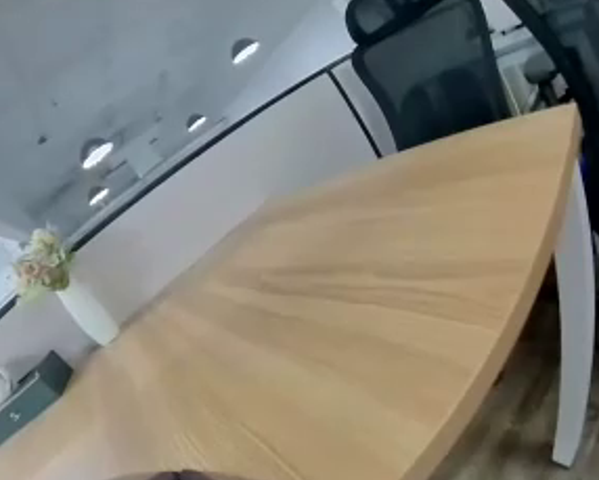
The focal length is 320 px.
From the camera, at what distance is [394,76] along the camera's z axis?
113.1 centimetres

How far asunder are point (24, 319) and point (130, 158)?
6472 millimetres

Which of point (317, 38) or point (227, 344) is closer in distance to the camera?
point (227, 344)

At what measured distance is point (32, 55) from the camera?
2556 millimetres

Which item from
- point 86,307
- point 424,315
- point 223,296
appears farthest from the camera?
point 86,307

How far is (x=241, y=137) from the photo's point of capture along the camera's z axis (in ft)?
3.201

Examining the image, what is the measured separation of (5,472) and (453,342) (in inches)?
25.76

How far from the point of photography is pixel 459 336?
19.2cm

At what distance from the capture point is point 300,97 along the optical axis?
112.3 cm

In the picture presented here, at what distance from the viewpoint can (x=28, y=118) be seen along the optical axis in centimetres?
315.6

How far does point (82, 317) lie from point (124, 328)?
109mm

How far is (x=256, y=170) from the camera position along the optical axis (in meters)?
0.993

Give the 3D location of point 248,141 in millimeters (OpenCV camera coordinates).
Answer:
(-145, -305, 986)

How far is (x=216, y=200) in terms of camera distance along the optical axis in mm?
908

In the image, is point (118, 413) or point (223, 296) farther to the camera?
point (223, 296)

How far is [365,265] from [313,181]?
2.660 feet

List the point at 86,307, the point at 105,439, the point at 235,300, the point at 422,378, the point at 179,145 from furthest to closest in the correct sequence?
the point at 179,145 > the point at 86,307 > the point at 235,300 > the point at 105,439 > the point at 422,378

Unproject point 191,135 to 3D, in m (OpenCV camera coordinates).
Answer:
(-2.359, -2.532, 7.174)

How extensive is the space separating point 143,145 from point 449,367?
7230 mm

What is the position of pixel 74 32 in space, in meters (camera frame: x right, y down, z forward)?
(-2.281, -2.578, 2.848)

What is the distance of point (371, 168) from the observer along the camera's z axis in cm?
65.2

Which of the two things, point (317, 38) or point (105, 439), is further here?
point (317, 38)

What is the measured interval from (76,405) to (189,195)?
62.6 cm
